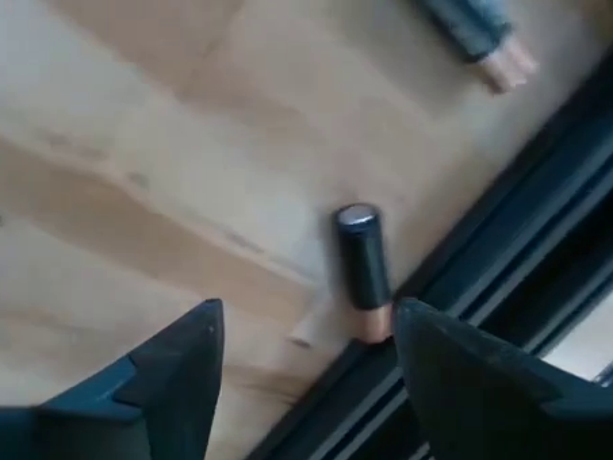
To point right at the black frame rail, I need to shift 8.5cm to the right and 1.5cm up.
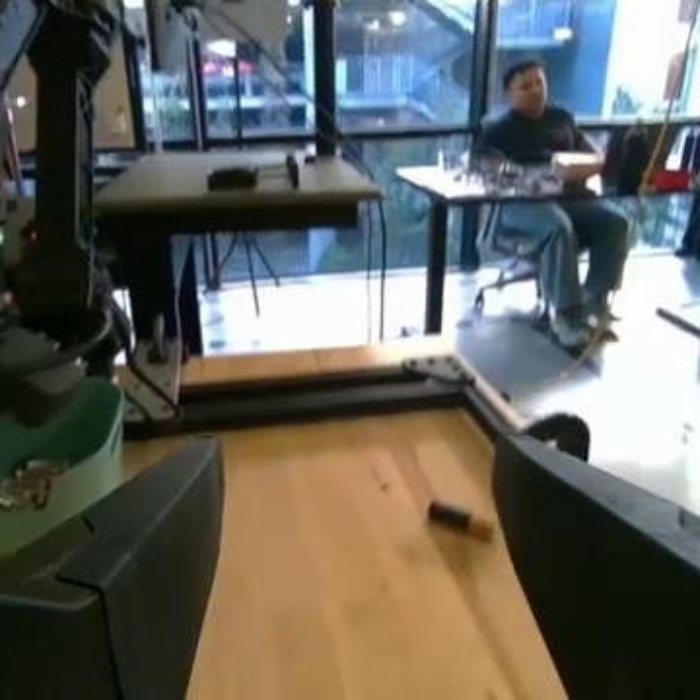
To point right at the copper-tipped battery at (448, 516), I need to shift 9.2cm to the right and 22.1cm down.
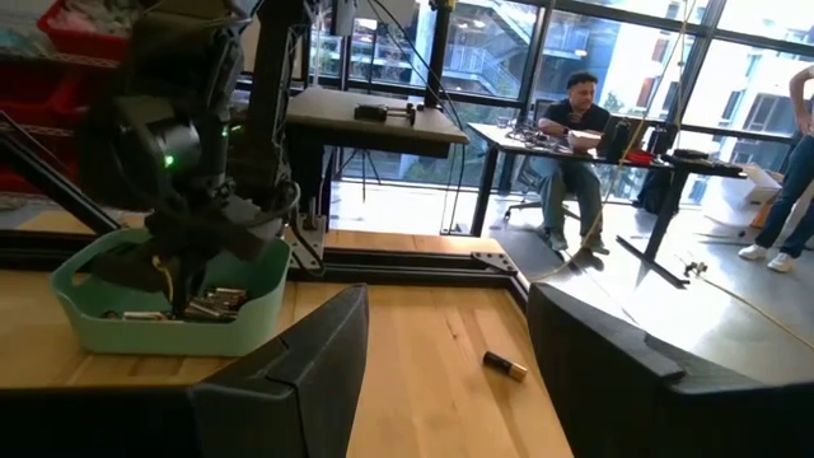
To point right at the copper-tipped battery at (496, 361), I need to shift 8.0cm to the right and 24.4cm down.
